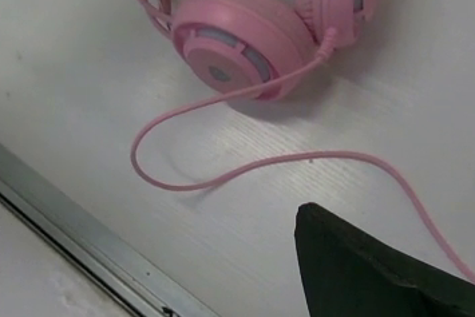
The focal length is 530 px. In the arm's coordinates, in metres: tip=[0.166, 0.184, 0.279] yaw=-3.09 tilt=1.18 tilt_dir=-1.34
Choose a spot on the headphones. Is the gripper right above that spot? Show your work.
Headphones: at (250, 44)
Going straight down, the gripper lands at: (308, 260)
Error right in the picture ≈ -0.011 m
Error up in the picture ≈ 0.132 m
Picture right, in the arm's axes = (cos(yaw), sin(yaw)) = (cos(-3.09), sin(-3.09)) = (-0.999, -0.052)
Picture up, in the arm's axes = (-sin(yaw), cos(yaw)) = (0.052, -0.999)
Move = error right × picture right + error up × picture up = -0.011 × (-0.999, -0.052) + 0.132 × (0.052, -0.999) = (0.018, -0.131) m
Goal = tip + move = (0.166, 0.184) + (0.018, -0.131) = (0.184, 0.053) m
Distance to move = √(0.018² + (-0.131)²) = 0.132 m
Lined up (within 0.02 m)? 0.132 ≥ 0.02, so no
